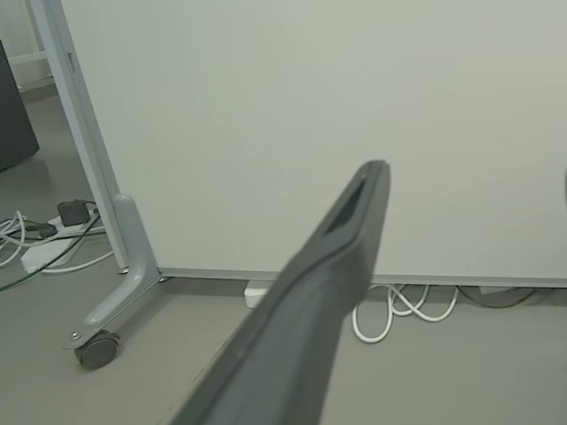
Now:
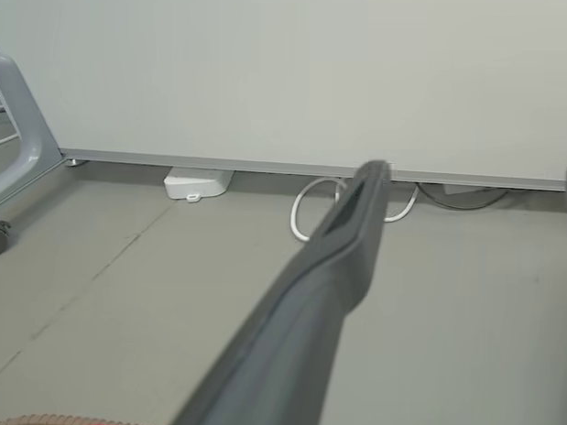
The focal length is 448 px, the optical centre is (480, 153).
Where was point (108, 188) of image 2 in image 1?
[193, 300]
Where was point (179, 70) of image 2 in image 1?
[267, 202]
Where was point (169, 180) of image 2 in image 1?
[247, 292]
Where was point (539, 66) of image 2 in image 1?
[553, 187]
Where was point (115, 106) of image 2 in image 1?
[211, 232]
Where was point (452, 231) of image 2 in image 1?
[489, 328]
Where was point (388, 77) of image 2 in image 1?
[434, 201]
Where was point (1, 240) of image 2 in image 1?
[112, 350]
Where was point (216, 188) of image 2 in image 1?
hidden
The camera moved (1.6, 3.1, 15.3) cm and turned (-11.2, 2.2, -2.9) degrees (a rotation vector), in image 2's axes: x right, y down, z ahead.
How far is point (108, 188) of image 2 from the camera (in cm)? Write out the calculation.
Same point in image 1: (193, 300)
Lens distortion: too large to triangulate
Depth ≈ 75.9 cm
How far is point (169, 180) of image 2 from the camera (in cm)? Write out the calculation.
Same point in image 1: (247, 292)
Lens distortion: small
With the camera's turn undone = (247, 292) rotated by (11.2, -2.2, 2.9) degrees = (230, 190)
Shift in x = 230 - 169 = 61 px
Pixels from centre = 230 - 480 = -250 px
Depth = (focal length × move right - pixels from centre × move ahead) / shift = (448 × 1.6 - (-250) × 15.3) / 61 = (716.8 - (-3825)) / 61 = 4541.8 / 61 = 74.5 cm
